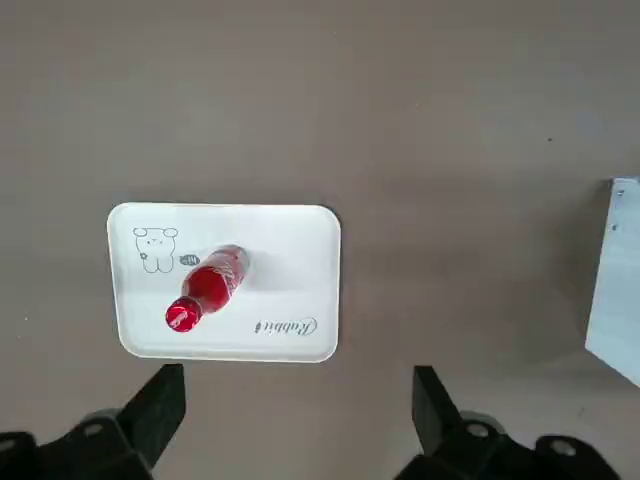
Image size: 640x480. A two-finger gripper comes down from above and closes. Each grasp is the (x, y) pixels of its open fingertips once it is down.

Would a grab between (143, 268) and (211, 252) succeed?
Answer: No

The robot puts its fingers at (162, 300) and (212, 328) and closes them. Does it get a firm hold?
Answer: Yes

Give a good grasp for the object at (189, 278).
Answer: [[180, 276], [204, 335]]

